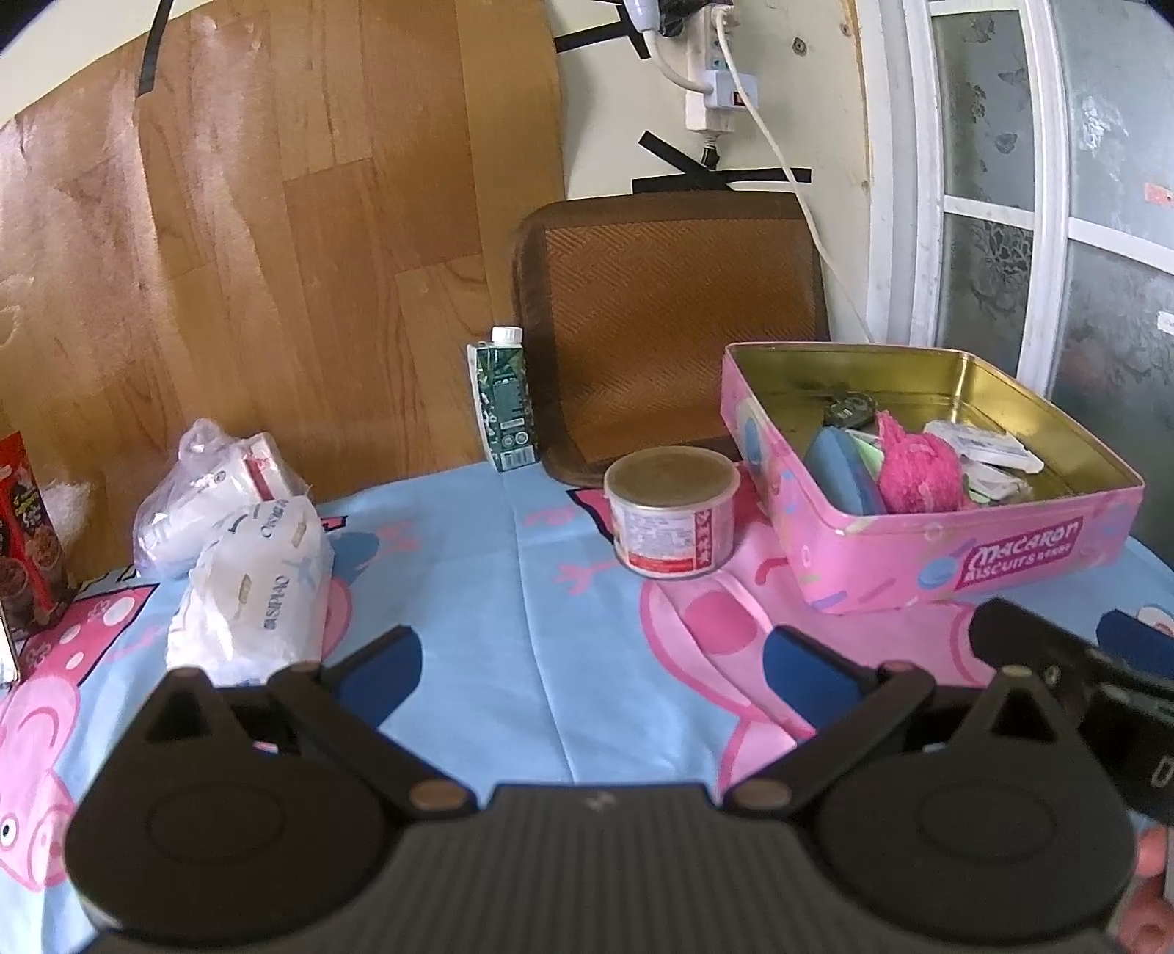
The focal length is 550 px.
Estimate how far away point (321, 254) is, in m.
0.415
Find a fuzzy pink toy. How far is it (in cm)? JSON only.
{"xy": [919, 478], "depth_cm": 29.7}
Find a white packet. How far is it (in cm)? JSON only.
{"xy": [250, 617], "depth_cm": 24.7}
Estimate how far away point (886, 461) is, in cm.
31.9
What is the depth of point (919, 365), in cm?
51.0
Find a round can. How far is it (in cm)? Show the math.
Location: (670, 498)
Opposite edges: (612, 512), (733, 512)
Size in the image = 733 - 612 = 121 px
True size ≈ 7.3 cm
Distance = focal length · true size / size in the image = 550 · 7.3 / 121 = 33.2 cm
